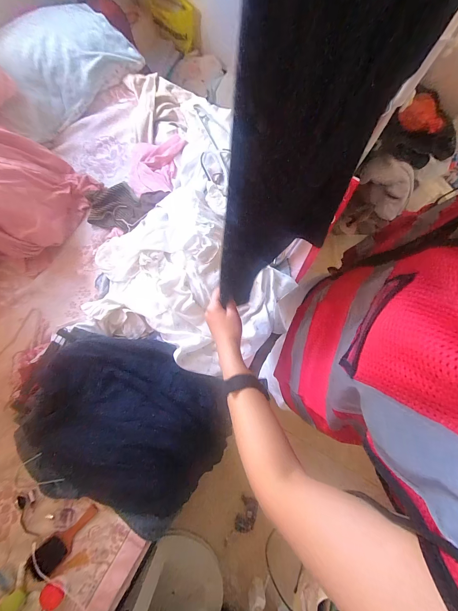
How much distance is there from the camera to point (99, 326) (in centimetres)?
87.3

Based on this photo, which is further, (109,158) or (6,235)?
(109,158)

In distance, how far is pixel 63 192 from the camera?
948 mm

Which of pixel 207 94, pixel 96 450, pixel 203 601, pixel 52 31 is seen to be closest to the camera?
pixel 96 450

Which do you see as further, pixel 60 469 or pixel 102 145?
pixel 102 145

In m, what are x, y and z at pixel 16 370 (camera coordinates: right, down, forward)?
(-0.656, 0.201, 0.825)

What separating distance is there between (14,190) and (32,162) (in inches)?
5.80

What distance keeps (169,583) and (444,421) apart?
142.3 centimetres

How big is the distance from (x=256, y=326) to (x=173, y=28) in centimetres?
164.5

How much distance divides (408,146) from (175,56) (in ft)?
4.51

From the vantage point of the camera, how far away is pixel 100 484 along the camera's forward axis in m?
0.79

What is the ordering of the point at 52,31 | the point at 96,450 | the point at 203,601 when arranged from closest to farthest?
the point at 96,450 → the point at 52,31 → the point at 203,601

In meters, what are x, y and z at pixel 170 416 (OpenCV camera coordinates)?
(-0.178, 0.340, 0.813)

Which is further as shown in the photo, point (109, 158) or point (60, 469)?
point (109, 158)

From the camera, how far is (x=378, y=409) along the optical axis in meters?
0.20

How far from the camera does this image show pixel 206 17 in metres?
1.38

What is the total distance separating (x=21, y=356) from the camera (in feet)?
2.77

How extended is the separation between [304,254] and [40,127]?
1.07 m

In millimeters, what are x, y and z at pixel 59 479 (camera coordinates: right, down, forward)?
(-518, 530, 810)

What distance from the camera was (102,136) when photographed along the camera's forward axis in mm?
1039

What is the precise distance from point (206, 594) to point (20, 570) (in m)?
0.72

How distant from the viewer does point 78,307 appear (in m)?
0.93

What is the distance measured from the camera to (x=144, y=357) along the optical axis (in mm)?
836
